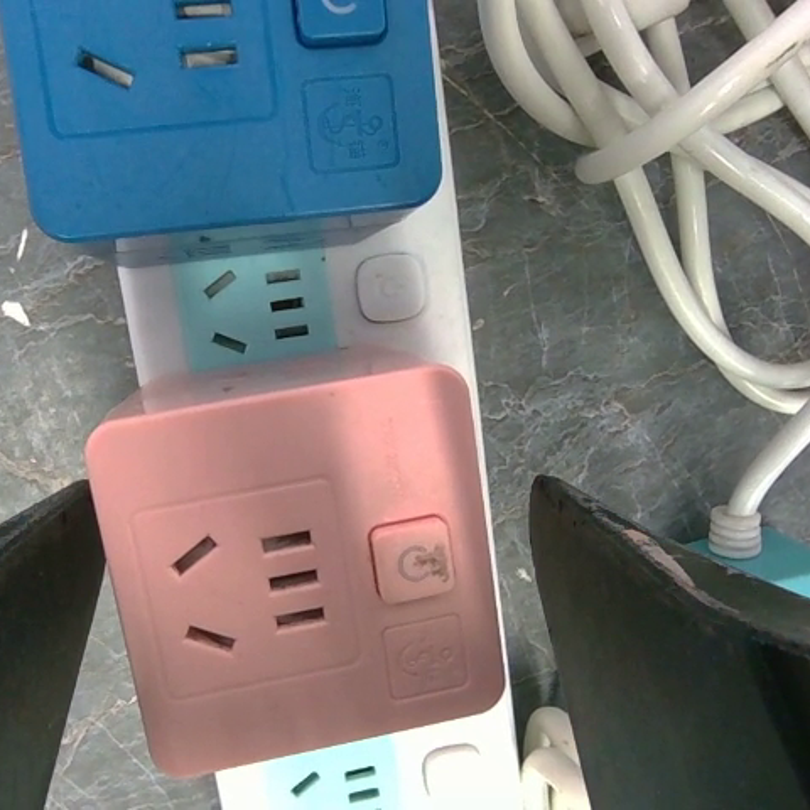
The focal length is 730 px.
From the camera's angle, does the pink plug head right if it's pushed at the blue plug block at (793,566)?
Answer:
yes
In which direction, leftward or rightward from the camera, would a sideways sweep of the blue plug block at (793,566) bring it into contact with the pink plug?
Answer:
leftward
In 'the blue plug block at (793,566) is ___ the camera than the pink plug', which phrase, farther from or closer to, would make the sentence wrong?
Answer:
closer to
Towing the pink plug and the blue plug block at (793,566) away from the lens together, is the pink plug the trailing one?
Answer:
yes
